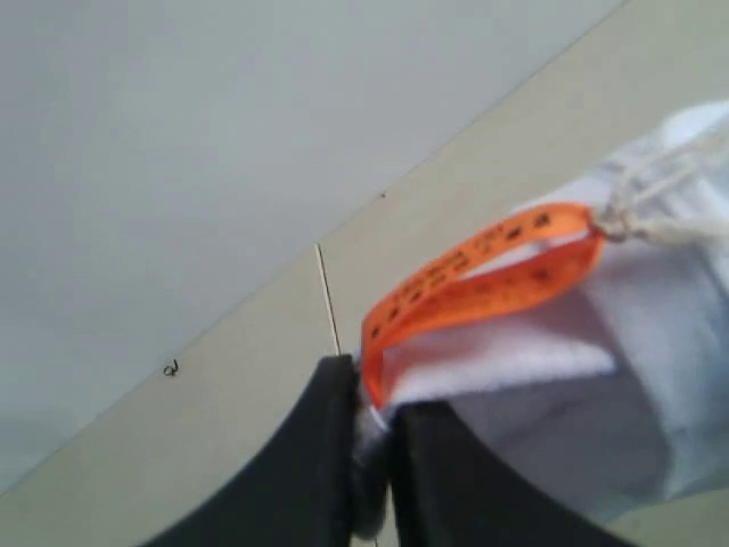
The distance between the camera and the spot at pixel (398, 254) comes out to 686 mm.
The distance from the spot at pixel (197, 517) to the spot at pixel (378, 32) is 567 mm.
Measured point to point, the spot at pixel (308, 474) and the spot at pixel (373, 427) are 26 mm apart.
